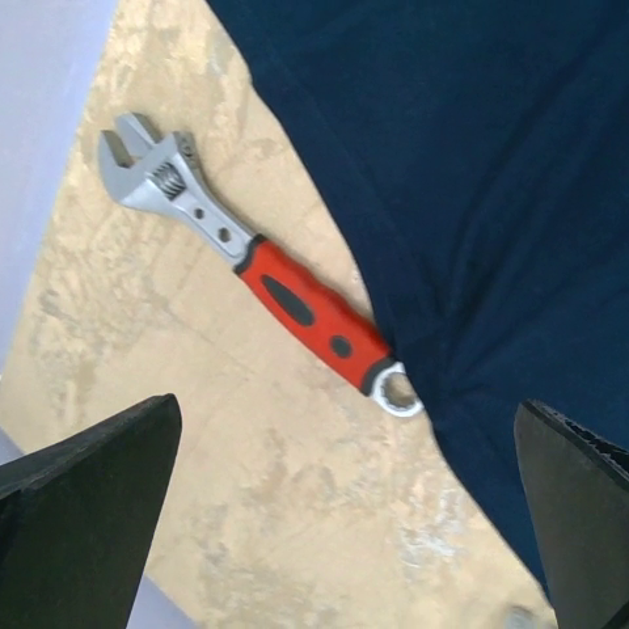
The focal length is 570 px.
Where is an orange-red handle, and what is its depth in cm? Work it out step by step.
Pixel: (311, 308)
Endpoints: (248, 256), (380, 370)
Apparent size = sqrt((380 - 248)^2 + (370 - 256)^2) = 174 px
True size: about 10.0 cm
Depth = focal length * true size / apparent size = 570 * 10.0 / 174 = 32.8 cm
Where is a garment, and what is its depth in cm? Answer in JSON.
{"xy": [615, 173], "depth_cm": 24.7}
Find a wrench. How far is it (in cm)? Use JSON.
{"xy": [152, 177], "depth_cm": 33.7}
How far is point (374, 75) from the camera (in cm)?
28.3
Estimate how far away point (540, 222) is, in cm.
26.5
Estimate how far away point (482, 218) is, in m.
0.276
